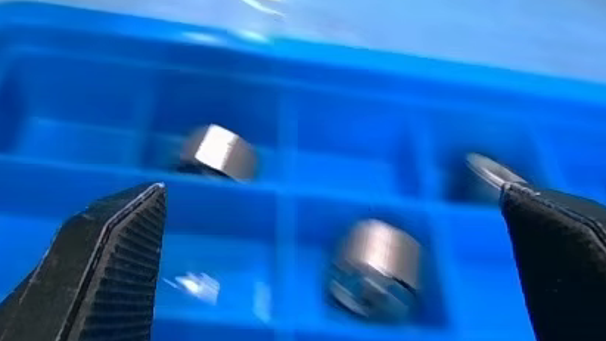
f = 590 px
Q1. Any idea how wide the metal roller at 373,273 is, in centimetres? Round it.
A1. 3 cm

